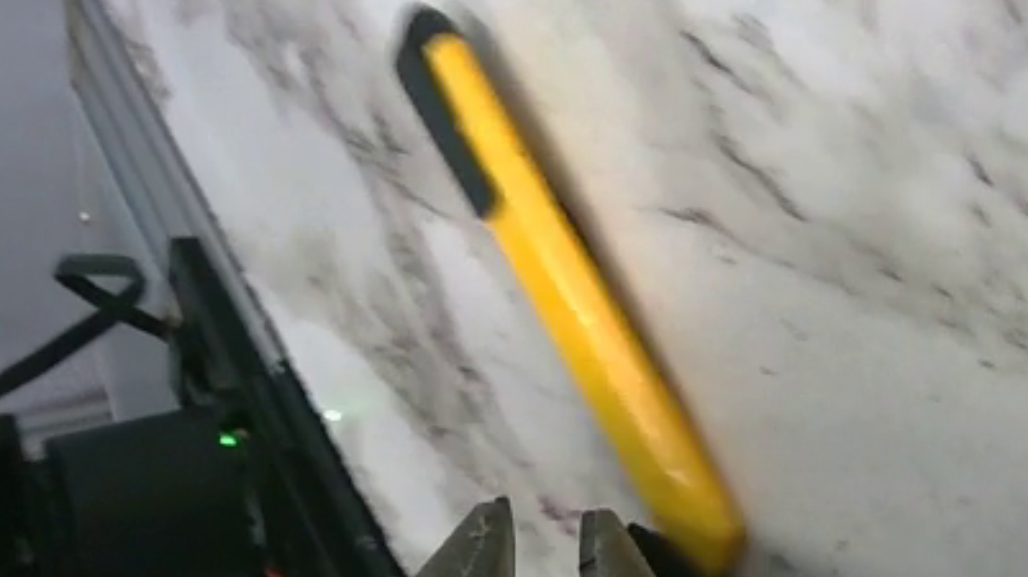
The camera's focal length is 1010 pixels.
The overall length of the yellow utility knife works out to 101 millimeters.
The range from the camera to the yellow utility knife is 157 millimeters.
